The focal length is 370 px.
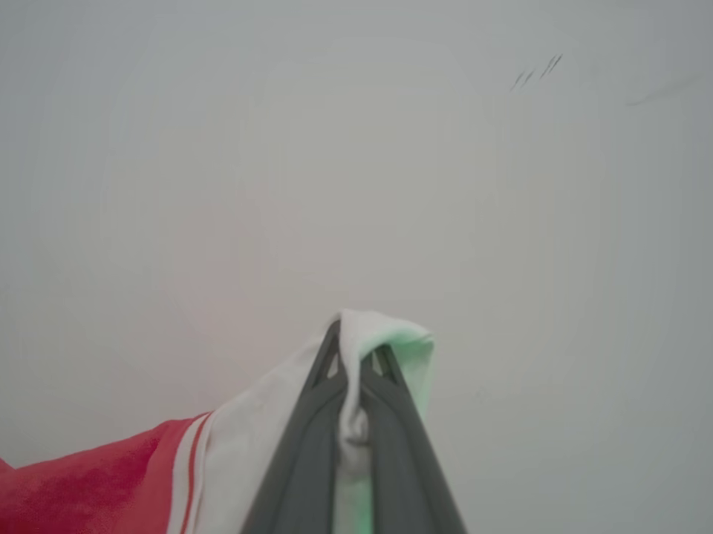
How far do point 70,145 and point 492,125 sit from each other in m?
0.383

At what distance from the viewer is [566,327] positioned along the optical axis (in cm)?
29.3

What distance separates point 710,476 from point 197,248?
0.471 m

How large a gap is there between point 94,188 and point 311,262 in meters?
0.227

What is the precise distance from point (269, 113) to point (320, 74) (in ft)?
0.179

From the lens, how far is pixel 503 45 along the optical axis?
271 millimetres

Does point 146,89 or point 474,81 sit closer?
point 474,81

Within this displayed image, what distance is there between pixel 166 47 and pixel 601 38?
1.179 feet

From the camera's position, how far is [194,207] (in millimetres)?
333

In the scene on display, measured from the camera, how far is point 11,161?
0.350m

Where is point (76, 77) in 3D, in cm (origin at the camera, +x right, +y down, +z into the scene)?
(-26.4, -18.0, 33.1)

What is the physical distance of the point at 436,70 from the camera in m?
0.271

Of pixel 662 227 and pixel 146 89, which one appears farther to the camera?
pixel 146 89

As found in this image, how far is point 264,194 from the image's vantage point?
12.61 inches

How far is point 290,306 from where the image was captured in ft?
1.059

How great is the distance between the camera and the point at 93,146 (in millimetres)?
338

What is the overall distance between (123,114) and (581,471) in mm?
509

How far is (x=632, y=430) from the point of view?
295 millimetres

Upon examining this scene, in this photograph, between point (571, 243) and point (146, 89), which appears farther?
point (146, 89)

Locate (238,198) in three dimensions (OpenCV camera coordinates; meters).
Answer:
(-0.105, -0.061, 0.324)

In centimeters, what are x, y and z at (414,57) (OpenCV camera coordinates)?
(4.3, -15.7, 27.3)
